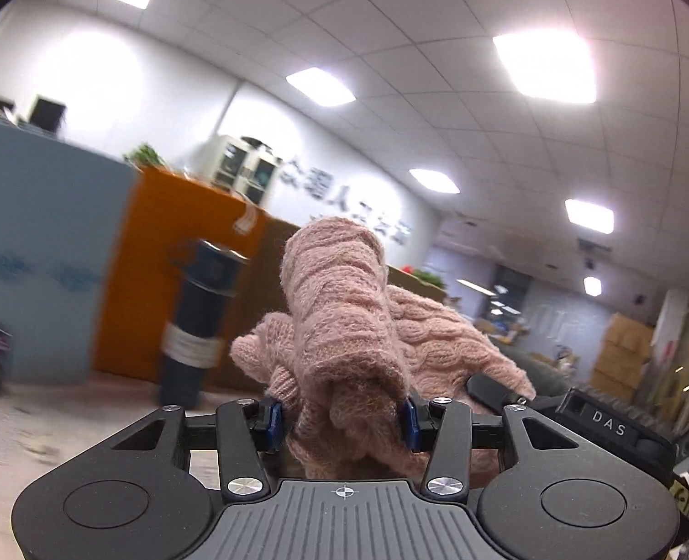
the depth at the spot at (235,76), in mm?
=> 3211 millimetres
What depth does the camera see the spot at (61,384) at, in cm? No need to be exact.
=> 29 centimetres
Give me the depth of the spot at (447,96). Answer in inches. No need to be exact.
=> 94 inches
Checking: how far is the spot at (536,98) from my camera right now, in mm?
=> 1846 millimetres
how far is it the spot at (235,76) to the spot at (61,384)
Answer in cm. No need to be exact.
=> 390 centimetres
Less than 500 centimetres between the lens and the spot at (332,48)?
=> yes
